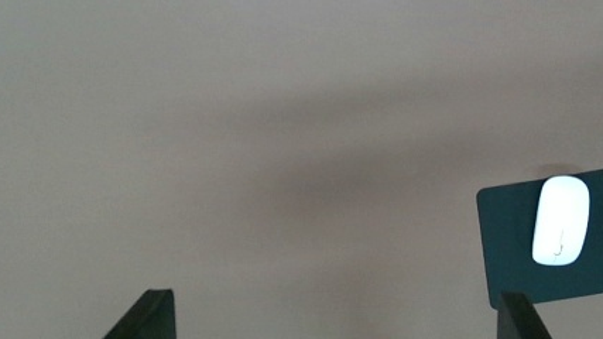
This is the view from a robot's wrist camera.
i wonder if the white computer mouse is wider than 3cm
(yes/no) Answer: yes
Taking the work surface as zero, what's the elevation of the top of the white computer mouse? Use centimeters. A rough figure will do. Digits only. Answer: 2
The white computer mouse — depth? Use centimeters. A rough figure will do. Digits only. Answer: 62
